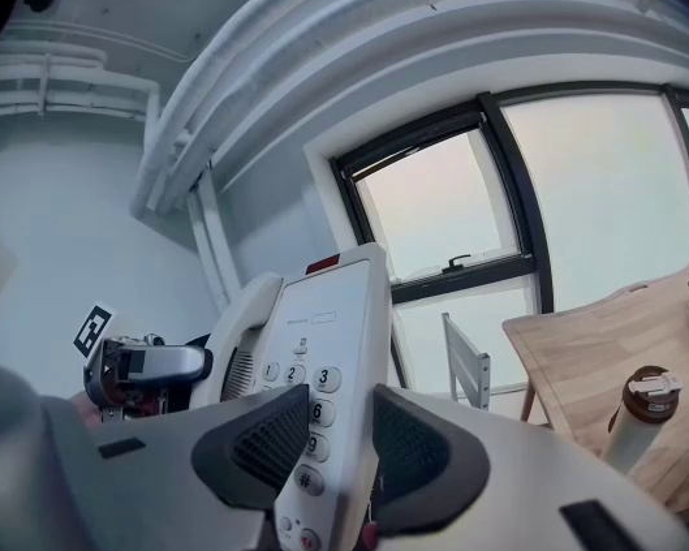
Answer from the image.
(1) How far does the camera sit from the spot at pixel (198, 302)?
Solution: ~1223 millimeters
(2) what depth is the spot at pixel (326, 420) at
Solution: ~91 millimeters
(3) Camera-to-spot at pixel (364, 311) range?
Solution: ~111 millimeters
